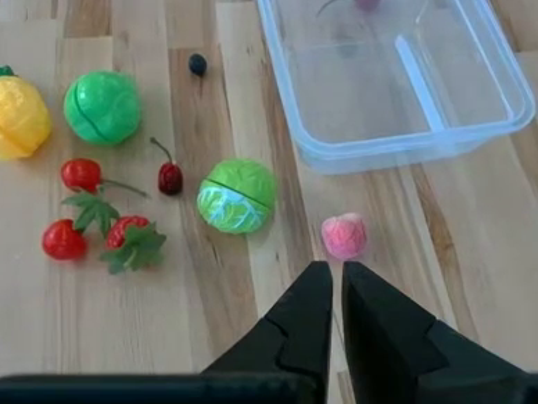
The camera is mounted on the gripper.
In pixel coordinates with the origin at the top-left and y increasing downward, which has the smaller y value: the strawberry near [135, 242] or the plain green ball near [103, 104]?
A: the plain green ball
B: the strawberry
A: the plain green ball
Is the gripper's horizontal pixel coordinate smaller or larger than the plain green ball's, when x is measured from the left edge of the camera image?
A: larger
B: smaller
A: larger
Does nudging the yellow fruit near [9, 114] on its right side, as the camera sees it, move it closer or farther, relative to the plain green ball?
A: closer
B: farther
B: farther
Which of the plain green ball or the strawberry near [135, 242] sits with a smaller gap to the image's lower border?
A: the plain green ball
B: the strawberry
B: the strawberry
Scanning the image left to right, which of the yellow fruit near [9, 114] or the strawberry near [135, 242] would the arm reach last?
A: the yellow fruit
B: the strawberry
B: the strawberry
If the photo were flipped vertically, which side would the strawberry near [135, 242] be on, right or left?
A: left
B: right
A: left
